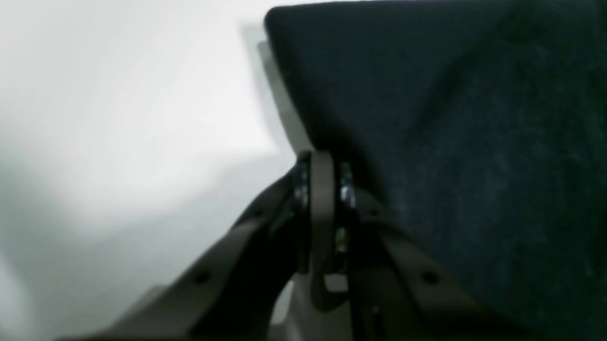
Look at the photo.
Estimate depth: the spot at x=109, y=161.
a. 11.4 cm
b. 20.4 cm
a
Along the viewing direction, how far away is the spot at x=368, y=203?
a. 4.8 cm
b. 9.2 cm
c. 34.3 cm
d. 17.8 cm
b
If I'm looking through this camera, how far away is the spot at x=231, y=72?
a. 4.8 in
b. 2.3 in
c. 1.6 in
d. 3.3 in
a
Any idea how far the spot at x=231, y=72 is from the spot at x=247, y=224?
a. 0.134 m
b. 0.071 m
b
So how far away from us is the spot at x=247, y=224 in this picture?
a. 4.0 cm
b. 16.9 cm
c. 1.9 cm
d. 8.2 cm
d
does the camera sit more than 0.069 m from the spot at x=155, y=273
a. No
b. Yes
b
